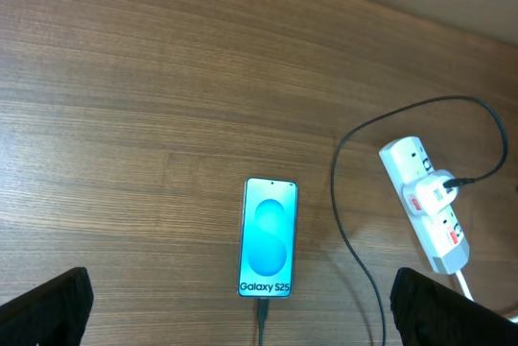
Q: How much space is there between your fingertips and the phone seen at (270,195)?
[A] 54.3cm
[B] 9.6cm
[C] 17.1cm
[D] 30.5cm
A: D
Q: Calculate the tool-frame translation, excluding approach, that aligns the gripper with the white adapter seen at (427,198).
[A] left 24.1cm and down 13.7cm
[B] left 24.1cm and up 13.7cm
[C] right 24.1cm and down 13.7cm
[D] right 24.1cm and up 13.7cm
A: C
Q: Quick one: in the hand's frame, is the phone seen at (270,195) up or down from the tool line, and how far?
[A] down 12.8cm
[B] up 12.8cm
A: A
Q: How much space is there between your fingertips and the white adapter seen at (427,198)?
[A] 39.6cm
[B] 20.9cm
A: A
